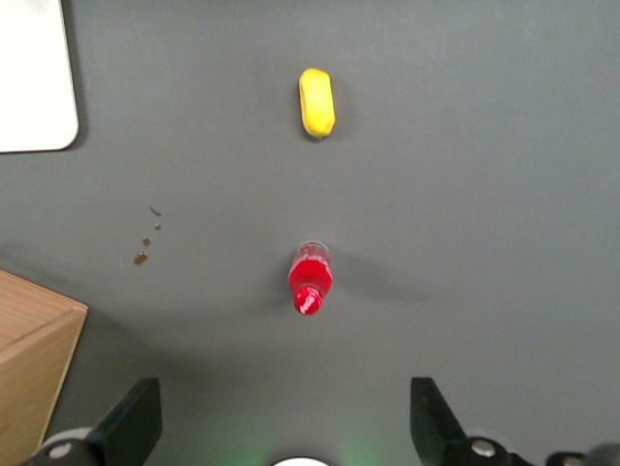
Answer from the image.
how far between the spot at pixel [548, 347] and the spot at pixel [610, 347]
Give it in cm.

The Euclidean distance from the spot at pixel [548, 347] to the spot at pixel [610, 347] measures 9 centimetres.

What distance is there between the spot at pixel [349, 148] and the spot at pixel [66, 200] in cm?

The distance from the spot at pixel [349, 148] to the spot at pixel [66, 200] is 41 centimetres.

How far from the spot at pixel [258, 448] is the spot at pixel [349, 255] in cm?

A straight line from the spot at pixel [349, 255] to the spot at pixel [258, 448] would be 34 centimetres long.

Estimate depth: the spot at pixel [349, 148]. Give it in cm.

Seen from the camera, the spot at pixel [349, 148] lies at a depth of 58 centimetres.

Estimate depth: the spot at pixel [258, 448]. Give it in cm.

The distance from the camera to the spot at pixel [258, 448] is 67 centimetres.

